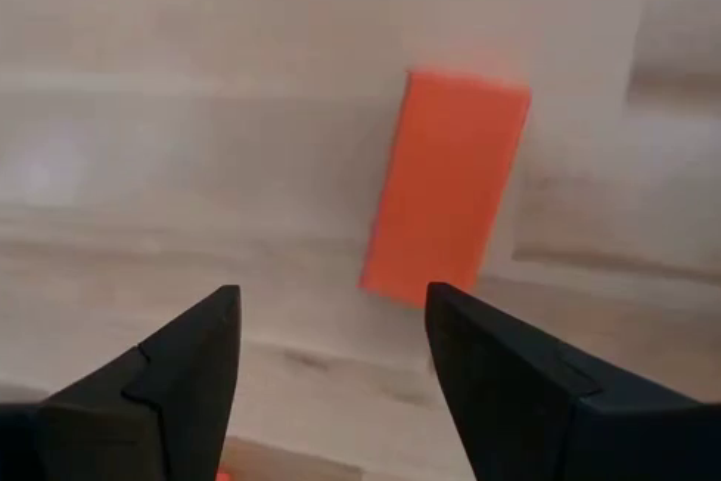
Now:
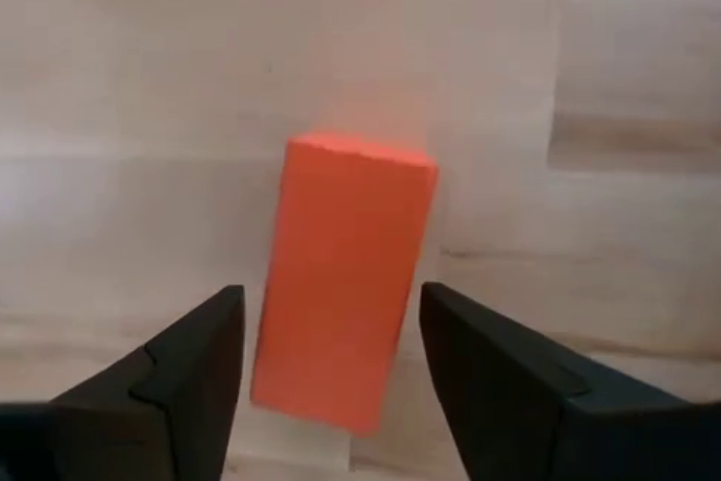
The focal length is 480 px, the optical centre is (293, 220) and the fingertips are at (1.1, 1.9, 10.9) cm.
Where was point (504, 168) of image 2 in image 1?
[587, 104]
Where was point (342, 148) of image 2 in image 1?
[454, 78]
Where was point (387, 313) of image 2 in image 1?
[477, 223]
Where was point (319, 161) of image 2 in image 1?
[434, 90]
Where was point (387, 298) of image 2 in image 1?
[478, 211]
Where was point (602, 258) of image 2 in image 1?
[670, 188]
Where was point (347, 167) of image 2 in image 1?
[457, 94]
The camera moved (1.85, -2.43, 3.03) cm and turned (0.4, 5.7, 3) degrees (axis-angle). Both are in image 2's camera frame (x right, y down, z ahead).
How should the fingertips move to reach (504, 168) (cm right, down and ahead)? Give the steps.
Same point in image 1: (587, 104)
Lens distortion: small
Corrected for the turn = (587, 104) rotated by (-0.4, -5.7, -3) degrees = (519, 100)
Parallax in y = 100 − 168 = -68 px
Pixels from centre = 100 − 220 = -120 px
Depth = (focal length × move down − pixels from centre × move ahead) ÷ parallax = (480 × (-2.43) − (-120) × 3.03) ÷ (-68) = (-1166.4 − (-363.6)) ÷ (-68) = -802.8 ÷ (-68) = 11.8 cm
Right of the camera = (x − centre x) × depth ÷ focal length = (504 − 293) × 11.8 ÷ 480 = 5.2 cm
Down from the camera = (y − centre y) × depth ÷ focal length = (168 − 220) × 11.8 ÷ 480 = -1.3 cm
From the fingertips = (right, down, depth) − fingertips = (5.2, -1.3, 11.8) − (1.1, 1.9, 10.9) = (4.1, -3.2, 0.9) cm
Between the fingers? no
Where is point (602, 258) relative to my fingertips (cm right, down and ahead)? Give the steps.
Same point in image 1: (670, 188)
Lens distortion: small
Corrected for the turn = (670, 188) rotated by (-0.4, -5.7, -3) degrees = (596, 176)
Parallax in y = 176 − 258 = -82 px
Pixels from centre = 176 − 220 = -44 px
Depth = (focal length × move down − pixels from centre × move ahead) ÷ parallax = (480 × (-2.43) − (-44) × 3.03) ÷ (-82) = (-1166.4 − (-133.32)) ÷ (-82) = -1033.08 ÷ (-82) = 12.6 cm
Right of the camera = (x − centre x) × depth ÷ focal length = (602 − 293) × 12.6 ÷ 480 = 8.1 cm
Down from the camera = (y − centre y) × depth ÷ focal length = (258 − 220) × 12.6 ÷ 480 = 1.0 cm
From the fingertips = (right, down, depth) − fingertips = (8.1, 1.0, 12.6) − (1.1, 1.9, 10.9) = (7.0, -0.9, 1.7) cm
Between the fingers? no
